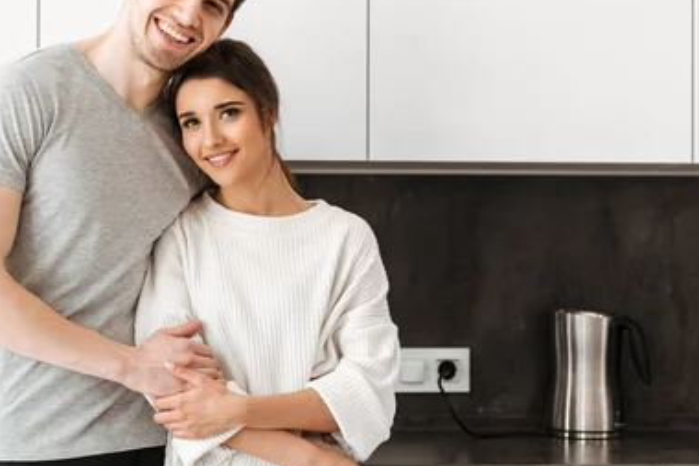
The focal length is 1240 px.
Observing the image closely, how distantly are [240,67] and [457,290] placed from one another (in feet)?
3.04

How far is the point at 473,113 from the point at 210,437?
2.66 ft

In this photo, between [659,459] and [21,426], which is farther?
[659,459]

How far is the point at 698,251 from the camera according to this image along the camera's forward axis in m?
2.52

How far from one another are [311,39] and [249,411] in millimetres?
756

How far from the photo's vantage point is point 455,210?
8.15 ft

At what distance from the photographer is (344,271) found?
173 centimetres

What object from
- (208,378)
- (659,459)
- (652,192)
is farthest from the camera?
(652,192)

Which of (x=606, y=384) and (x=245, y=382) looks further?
(x=606, y=384)

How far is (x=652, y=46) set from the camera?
2.17 meters

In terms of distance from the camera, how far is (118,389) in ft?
5.57

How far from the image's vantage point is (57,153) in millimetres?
1626

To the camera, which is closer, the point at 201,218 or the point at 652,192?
the point at 201,218

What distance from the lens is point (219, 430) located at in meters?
1.61

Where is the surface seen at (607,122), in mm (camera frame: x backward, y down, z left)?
(-2163, -190, -444)

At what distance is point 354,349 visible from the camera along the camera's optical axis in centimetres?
170

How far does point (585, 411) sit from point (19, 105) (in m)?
1.24

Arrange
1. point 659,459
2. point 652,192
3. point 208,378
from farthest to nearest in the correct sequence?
point 652,192 → point 659,459 → point 208,378

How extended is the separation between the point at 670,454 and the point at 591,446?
14cm

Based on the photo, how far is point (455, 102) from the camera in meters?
2.14

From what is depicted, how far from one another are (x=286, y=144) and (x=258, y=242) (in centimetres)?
43

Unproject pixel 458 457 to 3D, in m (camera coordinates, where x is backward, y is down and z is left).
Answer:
(-2.05, 0.37, -0.18)

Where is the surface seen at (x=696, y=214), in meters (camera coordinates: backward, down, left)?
(-2.53, -0.04, -0.69)
